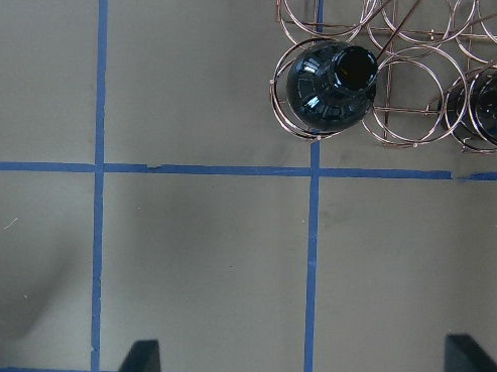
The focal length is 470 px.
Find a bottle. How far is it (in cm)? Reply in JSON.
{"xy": [333, 76], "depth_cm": 27.5}
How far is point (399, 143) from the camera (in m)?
0.52
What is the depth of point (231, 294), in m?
0.53
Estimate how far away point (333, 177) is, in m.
0.53
